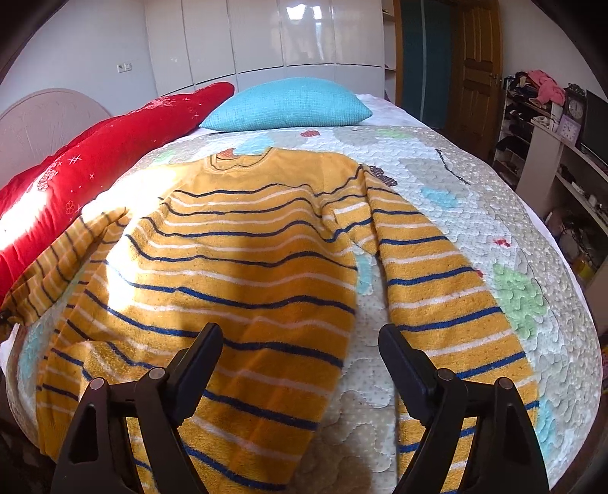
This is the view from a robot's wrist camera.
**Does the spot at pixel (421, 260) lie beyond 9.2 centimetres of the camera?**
yes

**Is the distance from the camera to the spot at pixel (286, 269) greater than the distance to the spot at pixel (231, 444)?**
yes

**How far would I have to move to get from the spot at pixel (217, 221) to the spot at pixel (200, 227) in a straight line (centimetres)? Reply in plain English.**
That's roughly 2.2 centimetres.

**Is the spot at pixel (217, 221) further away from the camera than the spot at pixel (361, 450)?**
yes

